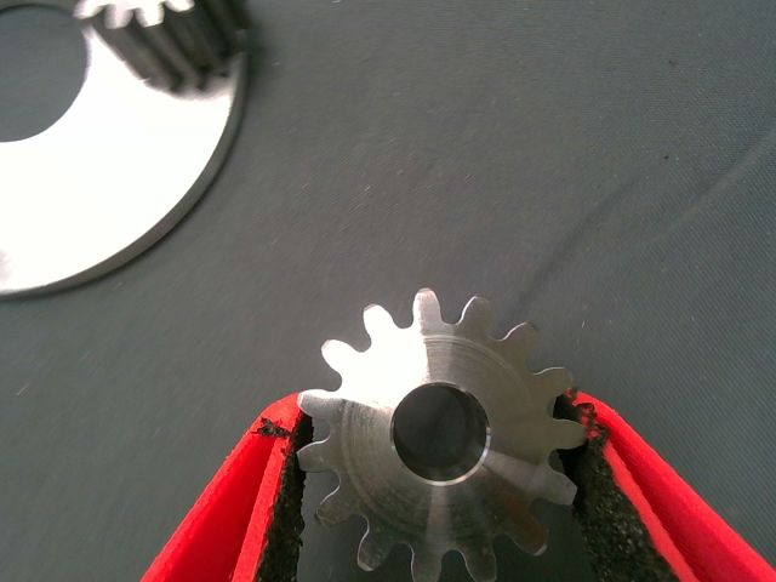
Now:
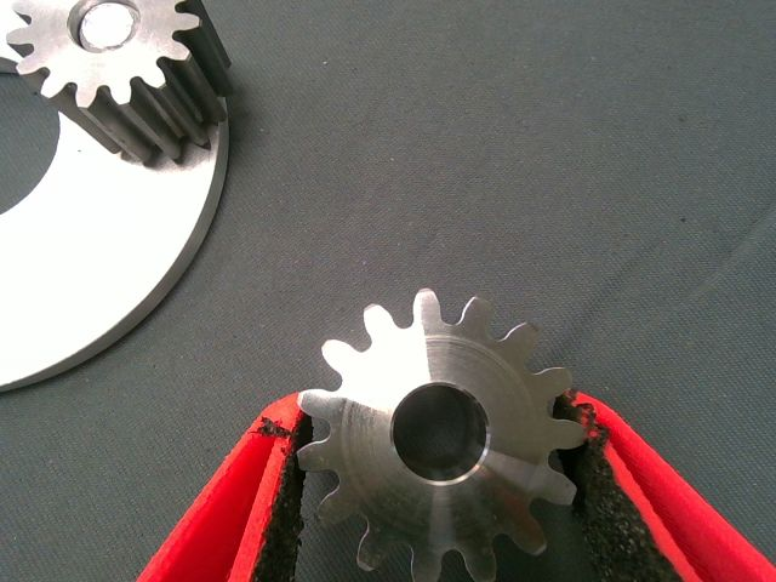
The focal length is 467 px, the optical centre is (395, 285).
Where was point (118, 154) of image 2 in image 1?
[145, 80]
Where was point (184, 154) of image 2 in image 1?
[206, 82]
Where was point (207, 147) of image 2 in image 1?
[227, 76]
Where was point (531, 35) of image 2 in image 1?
out of view
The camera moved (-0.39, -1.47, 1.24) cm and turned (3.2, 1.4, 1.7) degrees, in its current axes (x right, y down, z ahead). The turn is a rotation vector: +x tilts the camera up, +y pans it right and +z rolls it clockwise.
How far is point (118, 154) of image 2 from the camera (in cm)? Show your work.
Same point in image 1: (145, 80)
Lens distortion: small
Without the rotation = (145, 80) rotated by (-3.2, -1.4, -1.7) degrees = (130, 115)
Disparity in y = 115 - 154 = -39 px
Pixels from centre = 115 - 285 = -170 px
Depth = (focal length * move down - pixels from centre * move ahead) / disparity = (467 * (-1.47) - (-170) * 1.24) / (-39) = (-686.49 - (-210.8)) / (-39) = -475.69 / (-39) = 12.2 cm
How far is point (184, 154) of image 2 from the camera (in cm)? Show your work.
Same point in image 1: (206, 82)
Lens distortion: small
Without the rotation = (206, 82) rotated by (-3.2, -1.4, -1.7) degrees = (191, 116)
Disparity in y = 116 - 154 = -38 px
Pixels from centre = 116 - 285 = -169 px
Depth = (focal length * move down - pixels from centre * move ahead) / disparity = (467 * (-1.47) - (-169) * 1.24) / (-38) = (-686.49 - (-209.56)) / (-38) = -476.93 / (-38) = 12.6 cm
